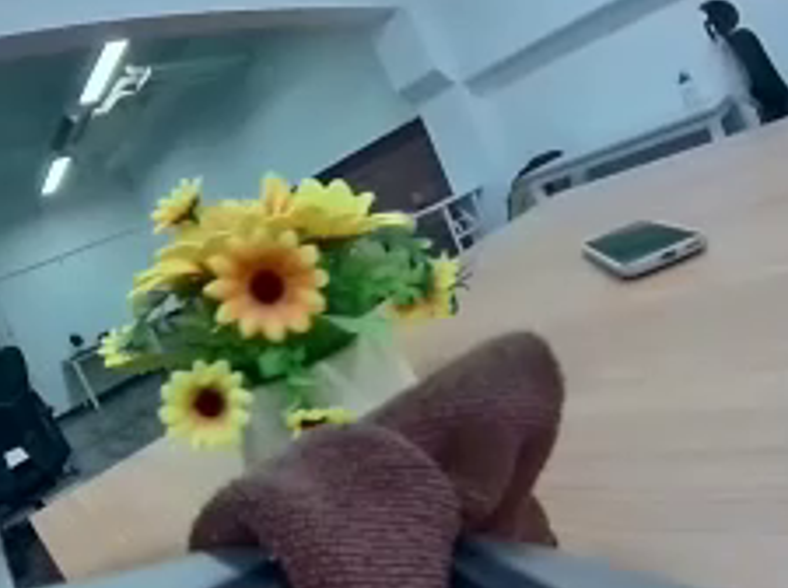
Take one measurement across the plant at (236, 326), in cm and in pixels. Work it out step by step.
Physical size ≈ 16.3 cm
Edge pixels: (162, 401), (365, 198)
Size in pixels = sqrt((365 - 162)^2 + (401 - 198)^2) = 287 px
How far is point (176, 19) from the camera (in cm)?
237.0
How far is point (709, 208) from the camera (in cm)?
52.6
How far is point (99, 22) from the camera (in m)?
2.059
